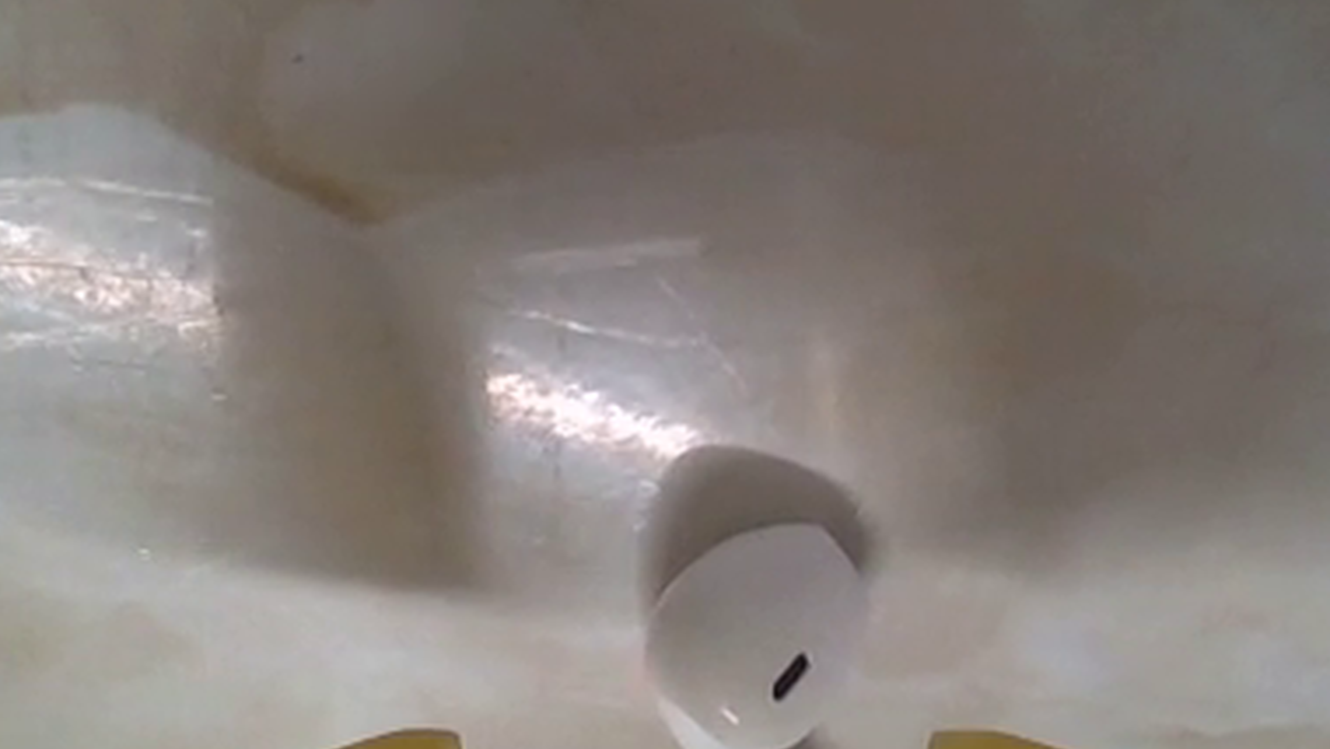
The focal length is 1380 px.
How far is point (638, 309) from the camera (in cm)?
9.4
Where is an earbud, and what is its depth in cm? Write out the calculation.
Location: (754, 631)
Edges: (648, 664), (830, 703)
Size in the image = sqrt((830 - 648)^2 + (703 - 664)^2) = 186 px
Real size ≈ 1.4 cm
Distance from the camera = focal length * real size / size in the image = 1380 * 1.4 / 186 = 10.4 cm
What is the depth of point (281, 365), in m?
0.094
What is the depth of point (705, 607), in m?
0.100
